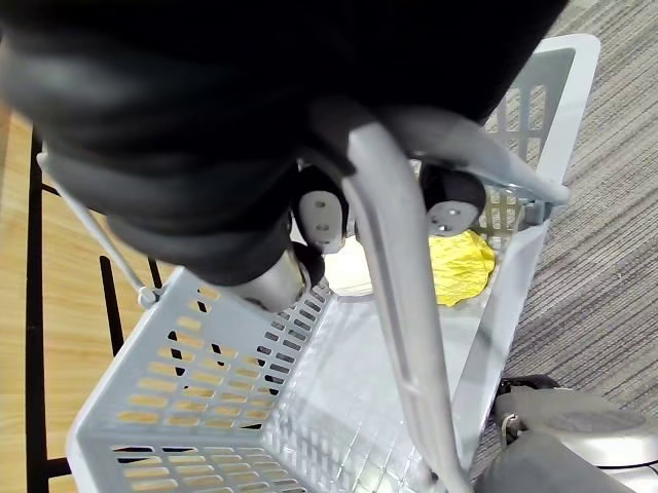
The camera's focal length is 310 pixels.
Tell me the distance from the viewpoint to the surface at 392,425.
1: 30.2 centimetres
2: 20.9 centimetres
1
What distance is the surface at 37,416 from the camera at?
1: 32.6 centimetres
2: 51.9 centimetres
1
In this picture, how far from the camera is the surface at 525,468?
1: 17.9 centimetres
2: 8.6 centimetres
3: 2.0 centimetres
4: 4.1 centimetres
1
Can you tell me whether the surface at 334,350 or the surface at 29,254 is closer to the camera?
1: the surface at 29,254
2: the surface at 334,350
2
